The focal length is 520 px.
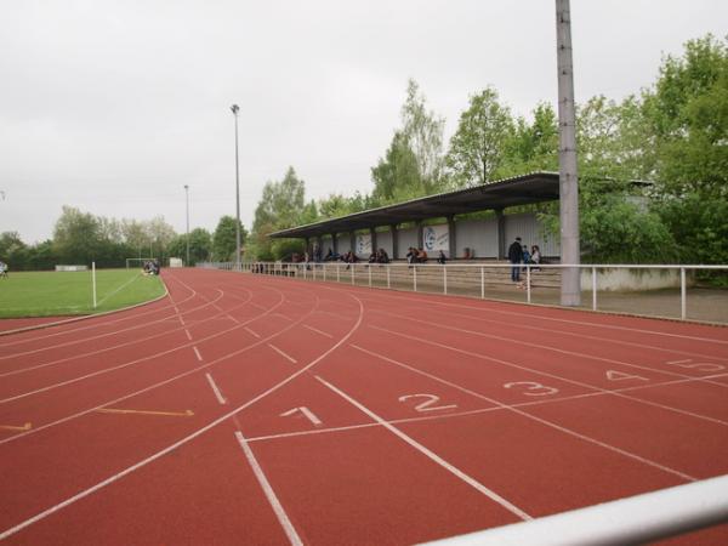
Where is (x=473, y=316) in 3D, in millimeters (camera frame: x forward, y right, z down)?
(13656, 2878, 1129)

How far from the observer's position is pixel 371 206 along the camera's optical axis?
192 feet

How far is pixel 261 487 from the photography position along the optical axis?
12.6 feet

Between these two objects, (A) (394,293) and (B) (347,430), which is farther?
(A) (394,293)

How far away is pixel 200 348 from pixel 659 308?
1139cm

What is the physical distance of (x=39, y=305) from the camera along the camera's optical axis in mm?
19156

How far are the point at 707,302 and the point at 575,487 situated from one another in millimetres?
13961

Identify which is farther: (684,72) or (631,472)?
(684,72)

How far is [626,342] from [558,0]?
10563 millimetres

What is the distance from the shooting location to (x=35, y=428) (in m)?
5.40

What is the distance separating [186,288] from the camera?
29.7 meters

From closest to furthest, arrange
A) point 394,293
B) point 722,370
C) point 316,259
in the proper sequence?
1. point 722,370
2. point 394,293
3. point 316,259

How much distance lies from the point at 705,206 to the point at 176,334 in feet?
69.4

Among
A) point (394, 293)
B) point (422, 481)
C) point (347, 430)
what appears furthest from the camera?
point (394, 293)

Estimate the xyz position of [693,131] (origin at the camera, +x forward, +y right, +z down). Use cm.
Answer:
(2222, 1405, -603)

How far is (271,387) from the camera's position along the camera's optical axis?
22.2 ft

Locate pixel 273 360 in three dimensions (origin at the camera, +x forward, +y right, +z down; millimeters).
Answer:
(8516, -1477, 1438)

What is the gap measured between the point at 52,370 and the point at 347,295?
13.9m

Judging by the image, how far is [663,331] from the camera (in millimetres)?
10445

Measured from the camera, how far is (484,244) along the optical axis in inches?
1020

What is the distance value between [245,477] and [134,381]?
4.08m

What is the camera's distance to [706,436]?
4.62 meters
